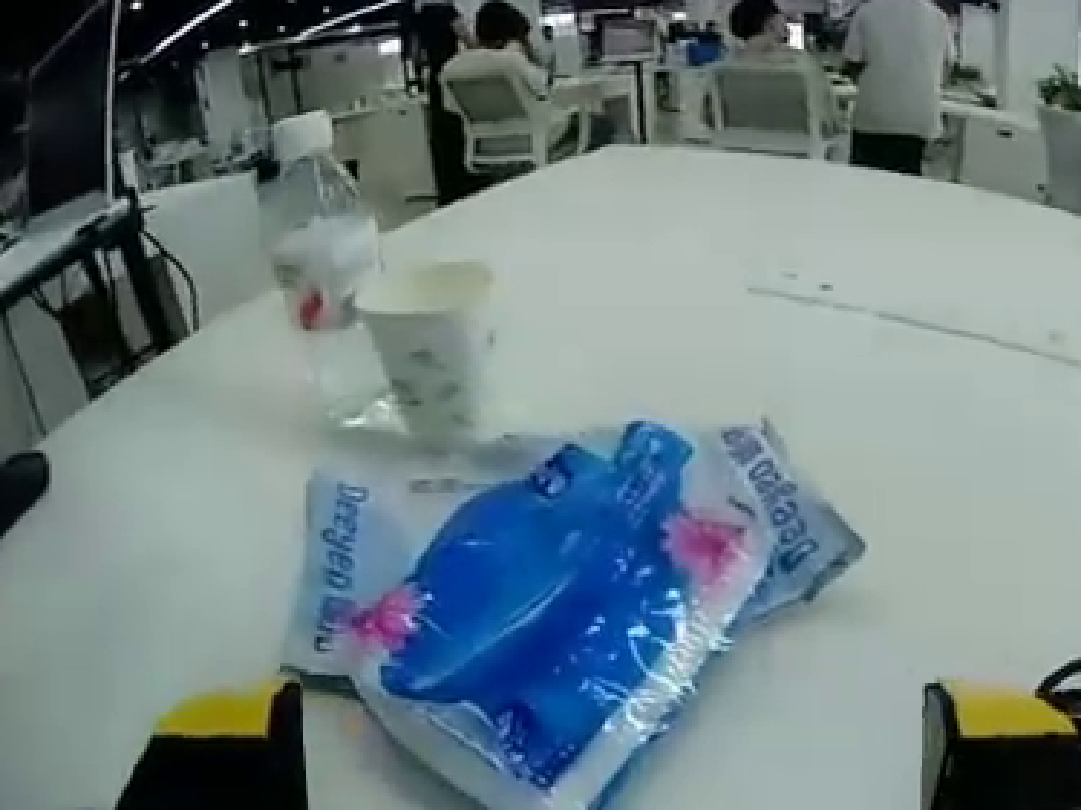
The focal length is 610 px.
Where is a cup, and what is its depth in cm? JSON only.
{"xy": [422, 312], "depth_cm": 26.0}
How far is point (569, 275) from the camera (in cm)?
51.1
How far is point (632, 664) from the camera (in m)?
0.178
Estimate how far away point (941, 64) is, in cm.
199.6
